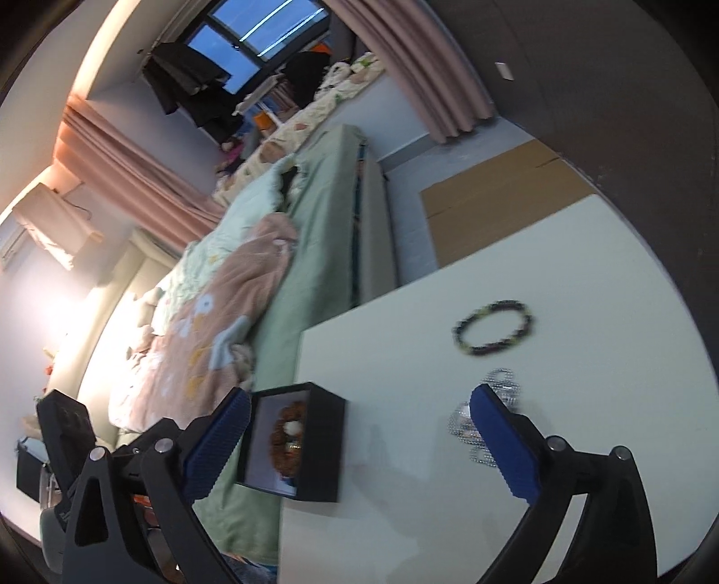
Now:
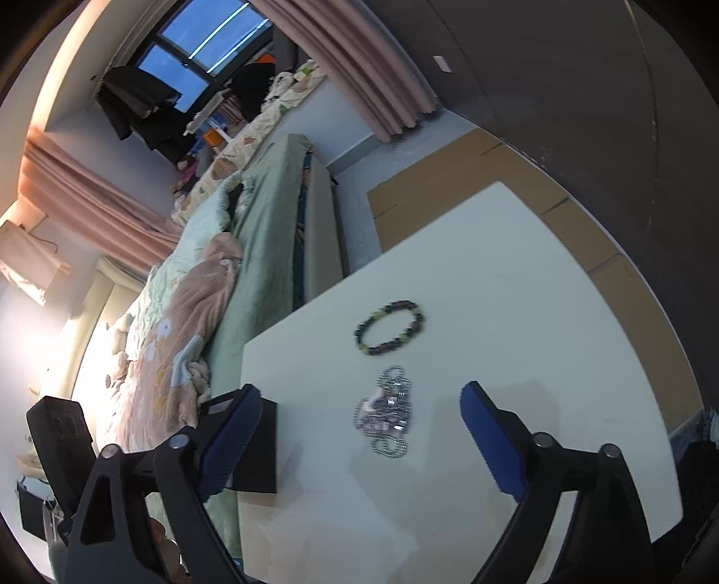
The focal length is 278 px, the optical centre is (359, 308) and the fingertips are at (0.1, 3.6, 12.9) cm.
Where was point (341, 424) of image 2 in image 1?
[431, 428]
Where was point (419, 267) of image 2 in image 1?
[525, 268]
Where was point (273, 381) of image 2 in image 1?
[344, 375]
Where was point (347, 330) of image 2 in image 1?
[441, 326]
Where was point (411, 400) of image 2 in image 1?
[522, 407]
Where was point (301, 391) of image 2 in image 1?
[380, 388]
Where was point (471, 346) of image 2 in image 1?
[584, 354]
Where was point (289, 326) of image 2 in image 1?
[363, 315]
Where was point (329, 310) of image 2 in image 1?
[416, 302]
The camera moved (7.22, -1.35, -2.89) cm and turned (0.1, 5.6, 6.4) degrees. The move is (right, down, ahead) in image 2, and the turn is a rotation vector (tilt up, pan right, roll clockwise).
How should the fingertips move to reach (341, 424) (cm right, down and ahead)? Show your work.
Same point in image 1: (431, 428)
Lens distortion: too large to triangulate
Estimated depth: about 25.2 cm
Right of the camera: about -1.7 cm
Down from the camera: about 11.2 cm
Offset = (right, down, depth) - fingertips = (-1.7, 11.2, 25.2) - (0.1, 3.6, 12.9) = (-1.8, 7.6, 12.3) cm
Between the fingers? no
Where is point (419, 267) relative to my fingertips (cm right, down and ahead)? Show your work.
Same point in image 1: (525, 268)
Lens distortion: too large to triangulate
Estimated depth: about 28.3 cm
Right of the camera: about 6.3 cm
Down from the camera: about -4.3 cm
Offset = (right, down, depth) - fingertips = (6.3, -4.3, 28.3) - (0.1, 3.6, 12.9) = (6.2, -7.9, 15.4) cm
Between the fingers? no
